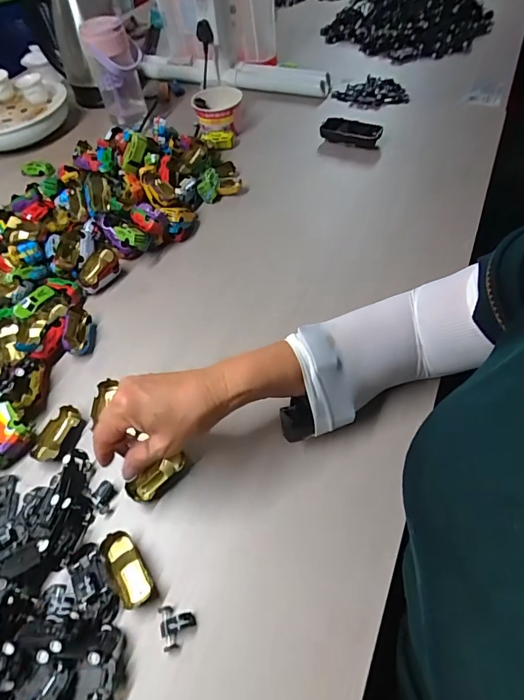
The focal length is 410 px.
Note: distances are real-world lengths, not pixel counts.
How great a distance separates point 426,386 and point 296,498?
0.592 feet

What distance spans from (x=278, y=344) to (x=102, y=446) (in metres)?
0.184

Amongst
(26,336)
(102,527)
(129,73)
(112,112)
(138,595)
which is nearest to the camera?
(138,595)

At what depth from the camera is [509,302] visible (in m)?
0.283

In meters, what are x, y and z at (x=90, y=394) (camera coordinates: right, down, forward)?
(-0.199, 0.052, 0.476)

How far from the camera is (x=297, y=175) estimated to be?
72.0 centimetres

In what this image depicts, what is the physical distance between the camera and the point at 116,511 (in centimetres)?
40.5

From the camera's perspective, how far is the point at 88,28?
700mm

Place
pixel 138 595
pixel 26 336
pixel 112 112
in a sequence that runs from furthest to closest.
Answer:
pixel 112 112 → pixel 26 336 → pixel 138 595

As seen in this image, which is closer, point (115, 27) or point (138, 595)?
point (138, 595)

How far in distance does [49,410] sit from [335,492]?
343mm

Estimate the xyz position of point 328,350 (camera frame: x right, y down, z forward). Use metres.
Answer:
(0.062, 0.001, 0.381)

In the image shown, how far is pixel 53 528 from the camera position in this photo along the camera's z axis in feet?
1.220

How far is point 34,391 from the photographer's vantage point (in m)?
0.466

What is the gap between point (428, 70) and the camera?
0.795 meters

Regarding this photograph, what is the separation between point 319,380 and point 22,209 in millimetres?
574

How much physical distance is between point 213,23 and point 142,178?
41.0 centimetres

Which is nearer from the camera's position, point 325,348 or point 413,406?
point 325,348

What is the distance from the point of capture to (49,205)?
65.7cm

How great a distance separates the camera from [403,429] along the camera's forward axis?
16.38 inches

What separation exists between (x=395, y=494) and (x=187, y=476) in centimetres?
20.8

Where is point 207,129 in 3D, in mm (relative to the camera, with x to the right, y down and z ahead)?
(-103, -417, 776)

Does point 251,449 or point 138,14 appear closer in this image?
point 251,449
